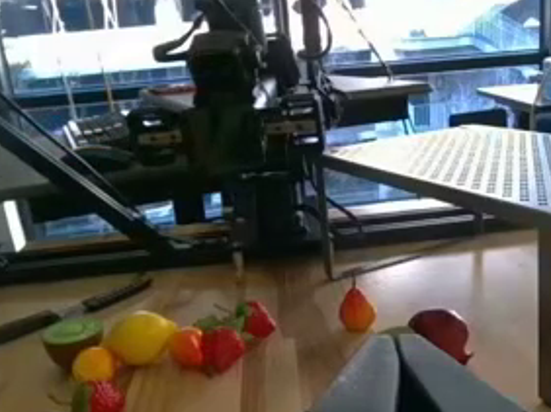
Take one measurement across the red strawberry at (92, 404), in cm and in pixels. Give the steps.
Real span ≈ 3.3 cm
Endpoints: (73, 404), (124, 404)
Span in pixels = 124 − 73 = 51 px
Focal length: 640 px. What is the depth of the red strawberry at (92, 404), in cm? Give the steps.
Depth = focal length × real span ÷ span in pixels = 640 × 3.3 ÷ 51 = 41.4 cm
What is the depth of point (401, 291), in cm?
62.8
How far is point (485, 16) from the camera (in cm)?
364.2
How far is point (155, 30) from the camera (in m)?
3.472
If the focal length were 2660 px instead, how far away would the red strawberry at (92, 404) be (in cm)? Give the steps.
Depth = focal length × real span ÷ span in pixels = 2660 × 3.3 ÷ 51 = 172.1 cm
